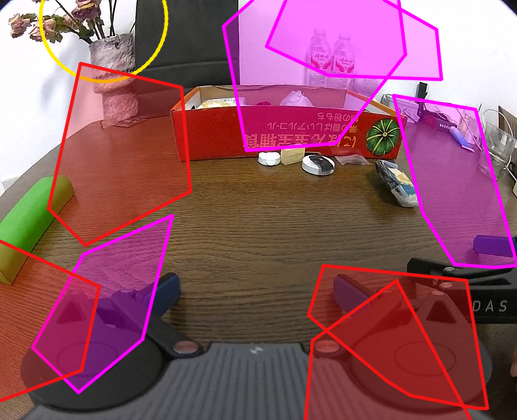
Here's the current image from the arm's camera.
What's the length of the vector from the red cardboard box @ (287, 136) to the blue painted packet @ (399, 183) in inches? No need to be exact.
6 inches
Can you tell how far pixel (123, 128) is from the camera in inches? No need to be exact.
18 inches
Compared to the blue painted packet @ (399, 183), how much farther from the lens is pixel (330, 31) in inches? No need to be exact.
11 inches
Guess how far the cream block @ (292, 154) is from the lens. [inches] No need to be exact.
11 inches
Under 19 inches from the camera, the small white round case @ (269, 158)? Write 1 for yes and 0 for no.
1
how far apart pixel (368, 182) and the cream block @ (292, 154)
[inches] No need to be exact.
4 inches
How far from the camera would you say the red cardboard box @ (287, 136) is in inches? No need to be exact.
12 inches
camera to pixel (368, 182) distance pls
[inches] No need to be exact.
11 inches
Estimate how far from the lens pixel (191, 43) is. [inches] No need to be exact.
17 inches
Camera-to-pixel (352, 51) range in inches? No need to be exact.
20 inches
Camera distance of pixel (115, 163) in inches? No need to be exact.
12 inches
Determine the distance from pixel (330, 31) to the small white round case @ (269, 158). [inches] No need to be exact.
20 inches
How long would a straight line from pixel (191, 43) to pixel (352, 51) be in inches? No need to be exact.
16 inches
